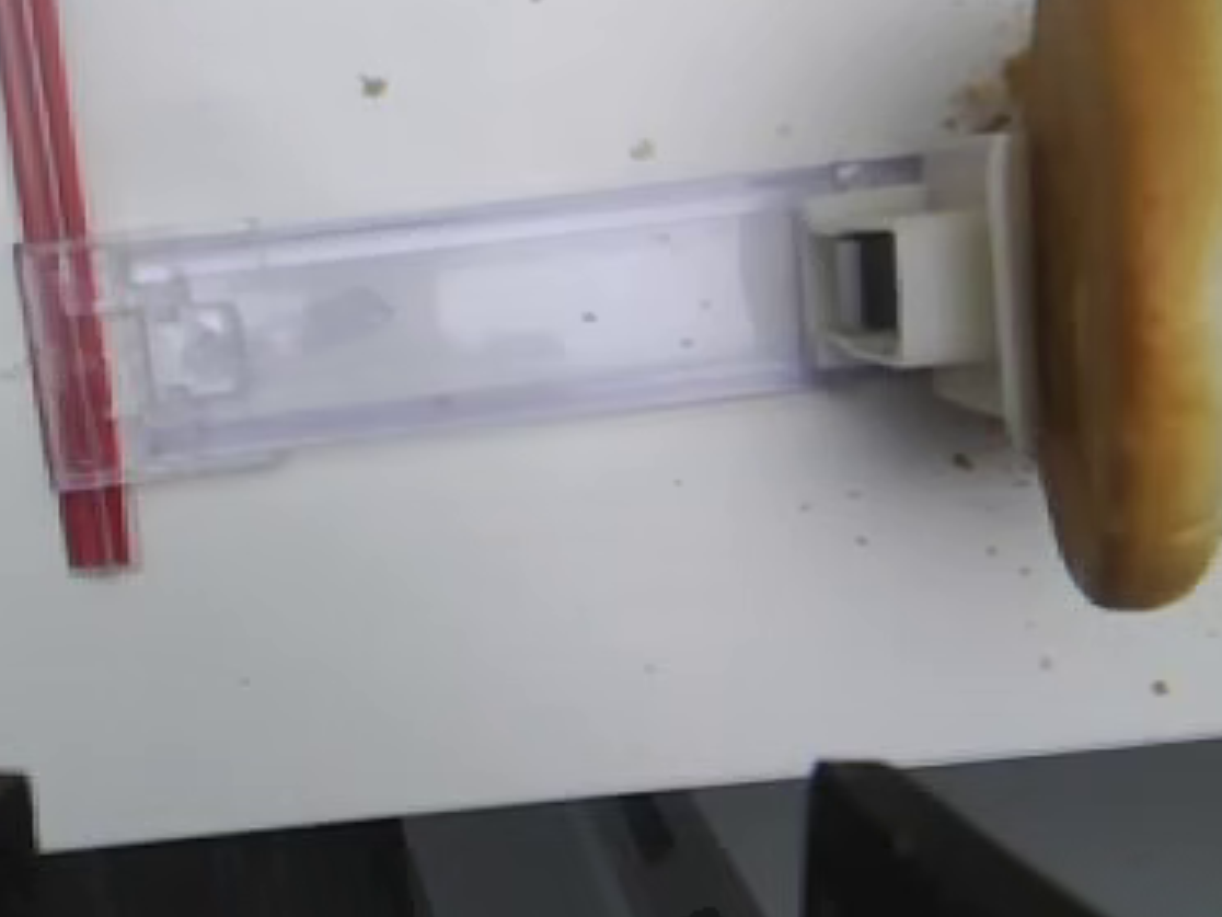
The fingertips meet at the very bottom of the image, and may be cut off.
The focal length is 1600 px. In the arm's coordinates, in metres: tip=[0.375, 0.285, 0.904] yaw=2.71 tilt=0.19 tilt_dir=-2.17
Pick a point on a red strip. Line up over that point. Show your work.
Red strip: pixel (60, 215)
Going straight down, the gripper lands at: (380, 516)
Gap right in the image ≈ -0.049 m
Gap up in the image ≈ 0.048 m
Image right, in the arm's axes = (cos(yaw), sin(yaw)) = (cos(2.71), sin(2.71)) = (-0.908, 0.418)
Image up, in the arm's axes = (-sin(yaw), cos(yaw)) = (-0.418, -0.908)
Move = gap right × image right + gap up × image up = -0.049 × (-0.908, 0.418) + 0.048 × (-0.418, -0.908) = (0.024, -0.064) m
Target = tip + move = (0.375, 0.285) + (0.024, -0.064) = (0.399, 0.221) m
Length of the move = √(0.024² + (-0.064)²) = 0.068 m
Lined up before moving (within 0.02 m)? 0.068 ≥ 0.02, so no
